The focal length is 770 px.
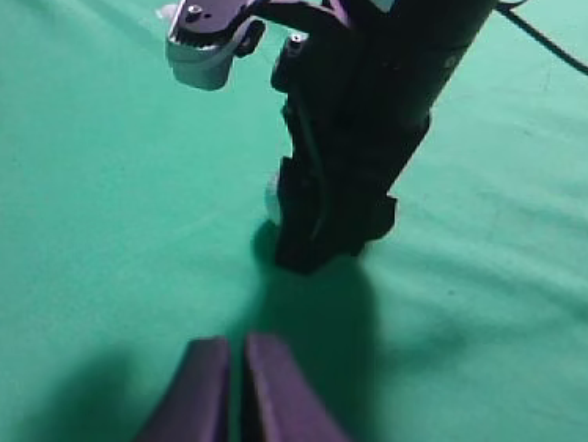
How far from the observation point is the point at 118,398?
36.4 cm

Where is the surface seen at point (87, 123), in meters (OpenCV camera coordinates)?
(-0.134, -0.063, 0.491)

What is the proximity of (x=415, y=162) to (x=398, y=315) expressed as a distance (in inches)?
4.33

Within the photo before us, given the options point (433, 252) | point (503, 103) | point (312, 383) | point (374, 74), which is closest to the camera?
point (374, 74)

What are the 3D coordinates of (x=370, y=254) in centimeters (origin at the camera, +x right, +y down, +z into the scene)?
(4.1, 1.8, 42.1)

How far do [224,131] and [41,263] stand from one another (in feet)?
0.466

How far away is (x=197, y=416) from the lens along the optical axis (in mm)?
91

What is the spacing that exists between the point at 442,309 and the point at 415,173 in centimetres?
9.5

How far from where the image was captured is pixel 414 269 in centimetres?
41.5

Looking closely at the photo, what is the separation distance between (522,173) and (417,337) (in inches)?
5.20

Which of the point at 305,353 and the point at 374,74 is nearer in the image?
the point at 374,74

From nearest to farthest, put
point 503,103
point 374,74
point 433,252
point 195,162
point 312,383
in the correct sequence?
point 374,74 < point 312,383 < point 433,252 < point 195,162 < point 503,103

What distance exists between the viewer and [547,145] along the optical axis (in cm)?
47.6

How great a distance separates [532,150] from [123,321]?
10.20 inches

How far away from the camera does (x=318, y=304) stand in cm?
39.9

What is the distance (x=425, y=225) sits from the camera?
435 millimetres

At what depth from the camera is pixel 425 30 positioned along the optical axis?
0.932 feet

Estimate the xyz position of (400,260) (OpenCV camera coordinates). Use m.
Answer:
(0.056, 0.021, 0.418)

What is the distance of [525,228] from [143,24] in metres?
0.308

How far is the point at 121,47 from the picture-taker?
54.5 cm

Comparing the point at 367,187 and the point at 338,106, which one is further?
the point at 367,187

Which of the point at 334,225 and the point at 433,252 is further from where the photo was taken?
the point at 433,252

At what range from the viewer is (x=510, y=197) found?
0.449 metres
